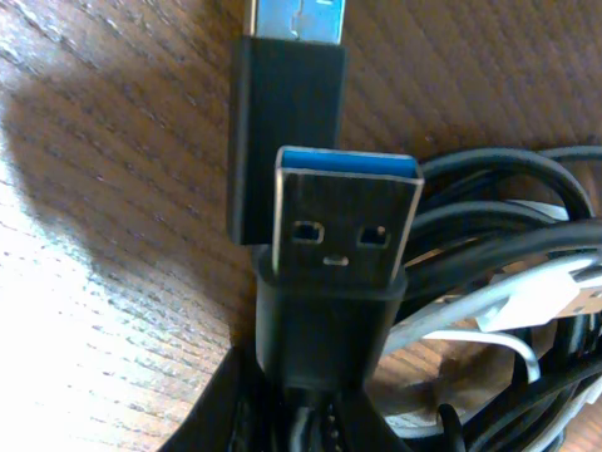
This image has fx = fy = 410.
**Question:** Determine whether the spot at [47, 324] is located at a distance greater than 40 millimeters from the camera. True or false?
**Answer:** True.

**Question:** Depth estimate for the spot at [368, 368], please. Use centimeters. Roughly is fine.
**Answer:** About 7 centimeters.

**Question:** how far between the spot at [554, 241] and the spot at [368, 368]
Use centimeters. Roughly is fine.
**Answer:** About 4 centimeters.

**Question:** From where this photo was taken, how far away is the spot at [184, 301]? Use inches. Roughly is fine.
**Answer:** About 3 inches.

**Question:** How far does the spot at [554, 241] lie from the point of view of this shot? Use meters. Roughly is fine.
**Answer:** About 0.08 meters.

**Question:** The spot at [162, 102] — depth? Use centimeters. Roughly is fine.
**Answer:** About 6 centimeters.

